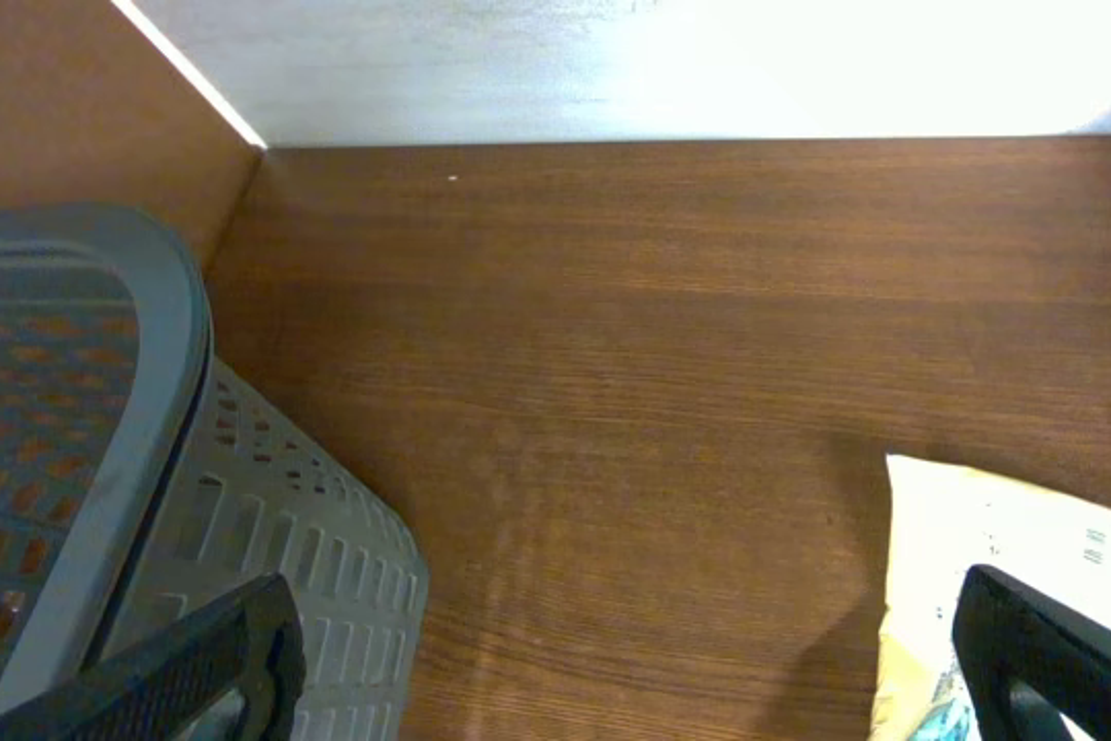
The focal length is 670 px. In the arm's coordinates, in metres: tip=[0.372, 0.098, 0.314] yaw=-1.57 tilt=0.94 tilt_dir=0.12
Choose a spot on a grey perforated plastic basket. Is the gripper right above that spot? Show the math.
Grey perforated plastic basket: pixel (157, 492)
Going straight down, the gripper lands at: (724, 687)
Error right in the image ≈ -0.129 m
Error up in the image ≈ 0.036 m
Image right, in the arm's axes = (cos(yaw), sin(yaw)) = (cos(-1.57), sin(-1.57)) = (0.001, -1.000)
Image up, in the arm's axes = (-sin(yaw), cos(yaw)) = (1.000, 0.001)
Move = error right × image right + error up × image up = -0.129 × (0.001, -1.000) + 0.036 × (1.000, 0.001) = (0.036, 0.129) m
Target = tip + move = (0.372, 0.098) + (0.036, 0.129) = (0.408, 0.227) m
Distance to move = √(0.036² + 0.129²) = 0.134 m
Lined up (within 0.02 m)? 0.134 ≥ 0.02, so no
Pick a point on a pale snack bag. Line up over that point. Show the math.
Pale snack bag: pixel (974, 517)
Going straight down, the gripper lands at: (724, 687)
Error right in the image ≈ 0.138 m
Error up in the image ≈ 0.079 m
Image right, in the arm's axes = (cos(yaw), sin(yaw)) = (cos(-1.57), sin(-1.57)) = (0.001, -1.000)
Image up, in the arm's axes = (-sin(yaw), cos(yaw)) = (1.000, 0.001)
Move = error right × image right + error up × image up = 0.138 × (0.001, -1.000) + 0.079 × (1.000, 0.001) = (0.079, -0.138) m
Target = tip + move = (0.372, 0.098) + (0.079, -0.138) = (0.451, -0.040) m
Distance to move = √(0.079² + (-0.138)²) = 0.159 m
Lined up already (within 0.02 m)? 0.159 ≥ 0.02, so no
